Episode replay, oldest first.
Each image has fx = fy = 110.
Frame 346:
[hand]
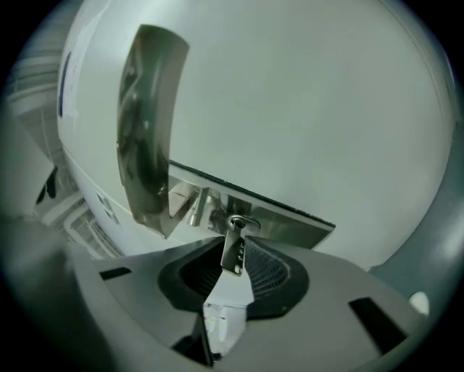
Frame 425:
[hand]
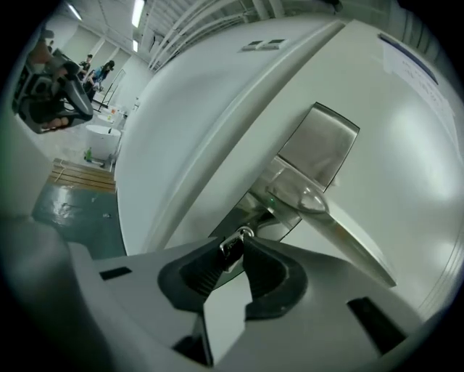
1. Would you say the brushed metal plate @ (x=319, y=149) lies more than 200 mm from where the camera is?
No.
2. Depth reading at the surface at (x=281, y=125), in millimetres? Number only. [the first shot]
87
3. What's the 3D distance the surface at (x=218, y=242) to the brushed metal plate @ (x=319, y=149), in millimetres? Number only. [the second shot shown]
149
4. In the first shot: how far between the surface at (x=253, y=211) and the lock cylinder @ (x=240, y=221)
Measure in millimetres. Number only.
22
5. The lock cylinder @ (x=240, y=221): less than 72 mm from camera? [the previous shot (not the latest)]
No.
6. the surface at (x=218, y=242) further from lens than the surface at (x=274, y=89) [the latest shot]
No.
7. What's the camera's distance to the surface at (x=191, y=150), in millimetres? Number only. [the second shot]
277
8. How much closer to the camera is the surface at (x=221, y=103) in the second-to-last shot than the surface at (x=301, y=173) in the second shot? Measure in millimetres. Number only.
27
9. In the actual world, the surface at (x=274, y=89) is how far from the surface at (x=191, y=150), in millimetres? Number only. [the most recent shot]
244
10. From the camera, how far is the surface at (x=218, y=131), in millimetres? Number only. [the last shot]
222
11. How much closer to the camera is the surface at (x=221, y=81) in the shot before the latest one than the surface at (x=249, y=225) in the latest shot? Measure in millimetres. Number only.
58
